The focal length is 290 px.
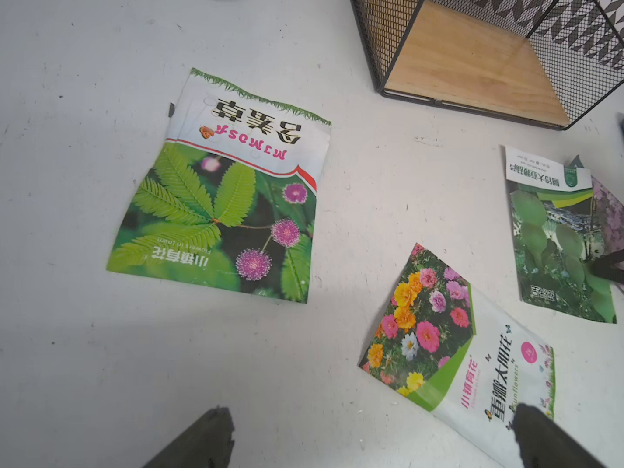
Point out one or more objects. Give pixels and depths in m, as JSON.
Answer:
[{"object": "bright flower seed bag", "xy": [458, 343], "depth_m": 0.205}, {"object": "mimosa seed bag", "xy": [224, 202], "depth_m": 0.202}]

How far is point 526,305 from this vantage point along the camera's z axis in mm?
234

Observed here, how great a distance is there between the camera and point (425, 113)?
0.303m

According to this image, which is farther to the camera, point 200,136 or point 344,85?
point 344,85

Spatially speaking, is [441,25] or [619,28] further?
[619,28]

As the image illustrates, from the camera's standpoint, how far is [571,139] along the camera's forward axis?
378 mm

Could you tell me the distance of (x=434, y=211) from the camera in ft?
0.822

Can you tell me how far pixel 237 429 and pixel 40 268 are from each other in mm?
124

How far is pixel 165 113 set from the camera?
0.716ft

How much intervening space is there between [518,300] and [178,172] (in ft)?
0.925

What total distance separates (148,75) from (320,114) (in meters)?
0.126

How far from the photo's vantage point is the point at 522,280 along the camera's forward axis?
0.804ft

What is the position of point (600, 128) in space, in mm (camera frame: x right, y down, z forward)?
(471, -162, 423)

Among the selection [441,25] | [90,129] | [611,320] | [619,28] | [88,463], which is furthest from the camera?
[619,28]

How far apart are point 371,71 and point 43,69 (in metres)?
0.251

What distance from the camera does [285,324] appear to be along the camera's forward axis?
182mm

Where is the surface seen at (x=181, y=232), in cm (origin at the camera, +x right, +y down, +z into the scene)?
(-7.6, 0.0, 18.8)

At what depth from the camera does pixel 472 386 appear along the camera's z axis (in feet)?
0.637
